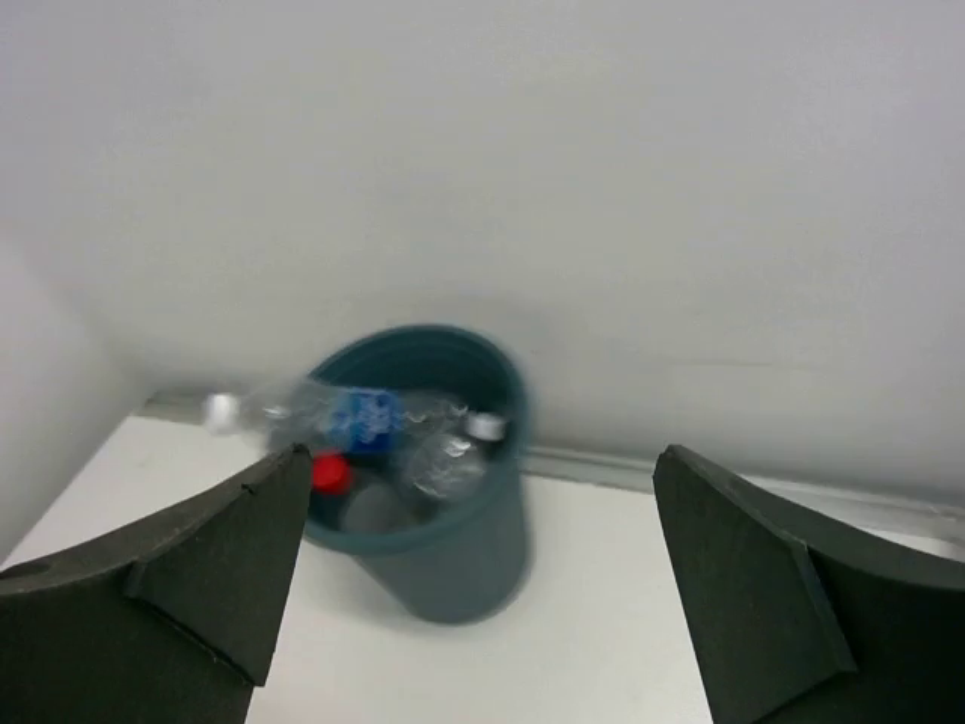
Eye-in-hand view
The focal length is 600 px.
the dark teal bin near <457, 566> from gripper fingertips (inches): 14.6
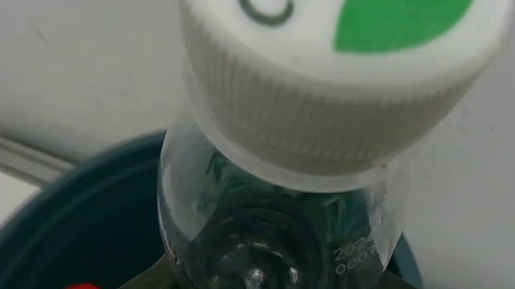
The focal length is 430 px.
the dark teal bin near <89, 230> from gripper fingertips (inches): 6.4
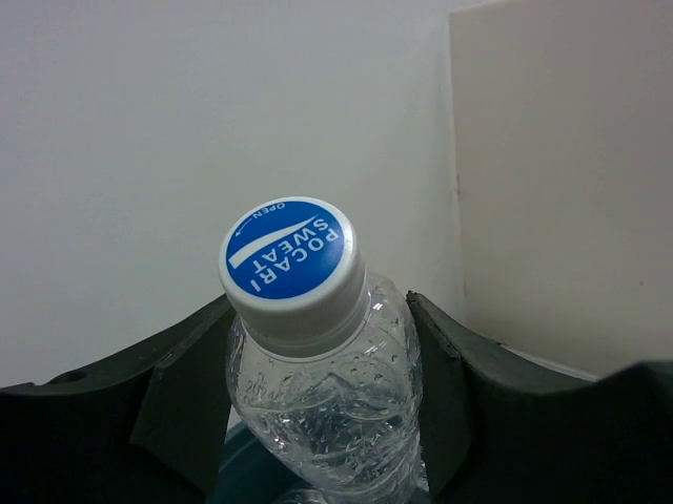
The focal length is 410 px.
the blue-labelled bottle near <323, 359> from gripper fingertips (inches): 1.6
